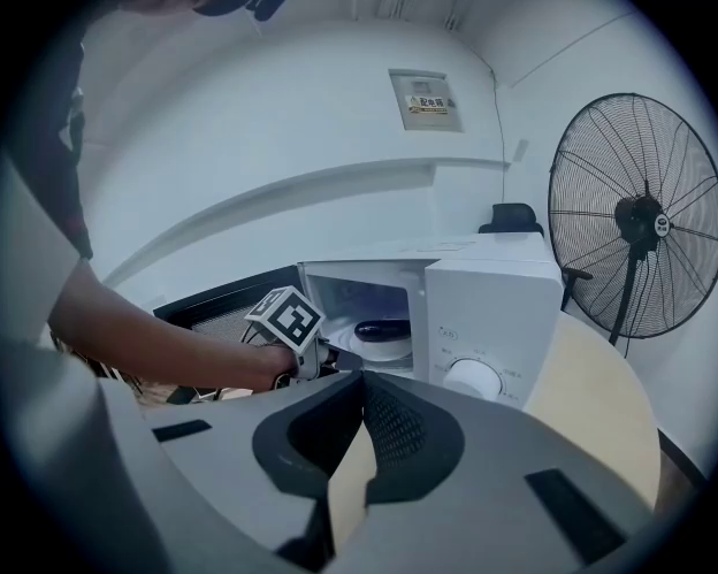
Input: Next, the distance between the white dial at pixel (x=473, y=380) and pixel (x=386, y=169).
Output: Around 130.2 centimetres.
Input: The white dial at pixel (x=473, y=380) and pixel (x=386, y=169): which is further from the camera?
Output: Pixel (x=386, y=169).
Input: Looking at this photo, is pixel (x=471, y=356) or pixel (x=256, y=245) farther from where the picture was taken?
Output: Pixel (x=256, y=245).
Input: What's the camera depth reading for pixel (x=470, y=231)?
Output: Around 112.3 centimetres.
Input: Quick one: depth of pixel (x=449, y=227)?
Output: Around 111.8 centimetres.
